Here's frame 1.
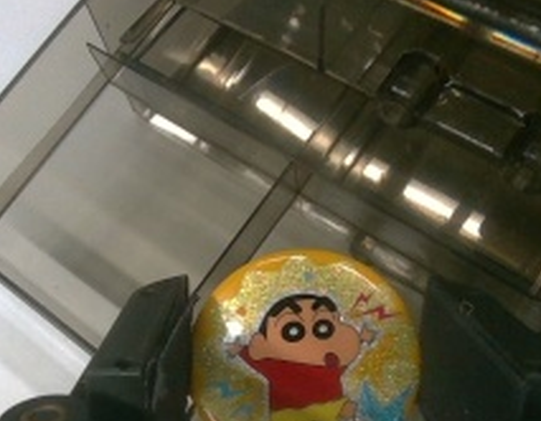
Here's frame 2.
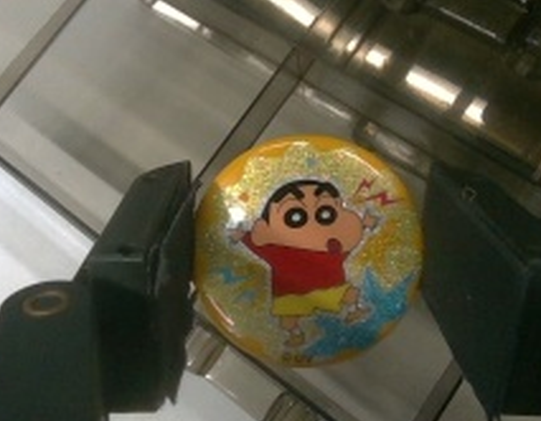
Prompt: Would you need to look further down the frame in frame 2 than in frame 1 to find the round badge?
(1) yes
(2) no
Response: 2

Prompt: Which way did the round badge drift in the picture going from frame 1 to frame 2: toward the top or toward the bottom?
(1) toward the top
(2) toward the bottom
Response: 1

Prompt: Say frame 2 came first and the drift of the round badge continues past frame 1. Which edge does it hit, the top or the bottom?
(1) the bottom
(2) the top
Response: 1

